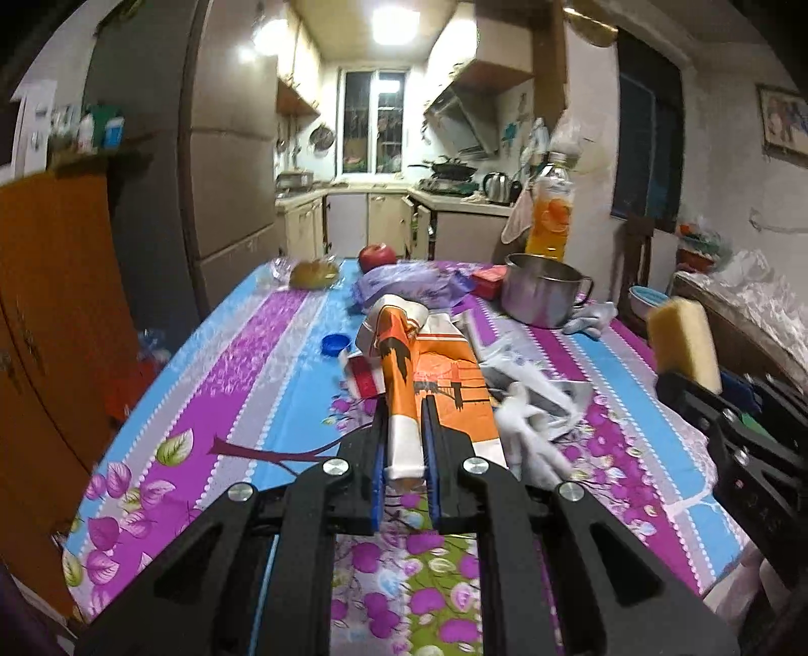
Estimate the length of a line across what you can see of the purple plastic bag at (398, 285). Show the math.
Actual size ≈ 20.5 cm
Edges: (352, 285), (474, 285)
Size in the image = 474 − 352 = 122 px
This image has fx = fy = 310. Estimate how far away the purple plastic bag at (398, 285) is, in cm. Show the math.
Depth = focal length × actual size ÷ size in the image = 310 × 20.5 ÷ 122 = 52.1 cm
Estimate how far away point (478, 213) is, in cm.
156.3
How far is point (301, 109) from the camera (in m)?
2.284
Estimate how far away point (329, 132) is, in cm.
277.4
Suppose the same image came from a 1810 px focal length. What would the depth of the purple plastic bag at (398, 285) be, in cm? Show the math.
Depth = focal length × actual size ÷ size in the image = 1810 × 20.5 ÷ 122 = 304.1 cm
